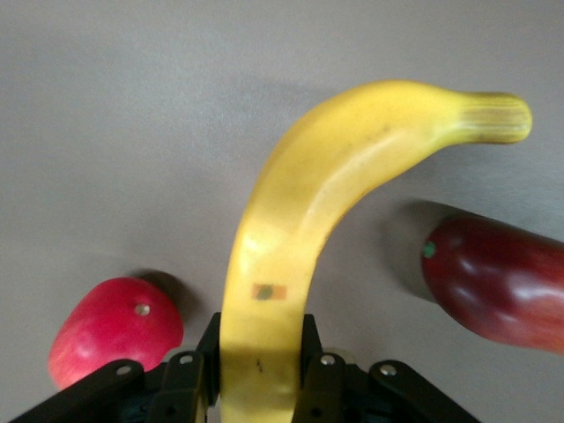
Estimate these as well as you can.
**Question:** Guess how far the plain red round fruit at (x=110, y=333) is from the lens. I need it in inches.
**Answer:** about 7.7 in

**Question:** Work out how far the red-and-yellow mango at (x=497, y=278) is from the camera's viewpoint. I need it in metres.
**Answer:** about 0.171 m

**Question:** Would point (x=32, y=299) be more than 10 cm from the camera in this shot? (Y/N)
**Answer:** Y

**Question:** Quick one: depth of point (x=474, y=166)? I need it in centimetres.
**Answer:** about 21.0 cm

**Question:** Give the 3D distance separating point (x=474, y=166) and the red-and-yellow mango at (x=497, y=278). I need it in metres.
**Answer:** about 0.074 m

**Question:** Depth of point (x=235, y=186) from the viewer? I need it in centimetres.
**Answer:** about 22.9 cm

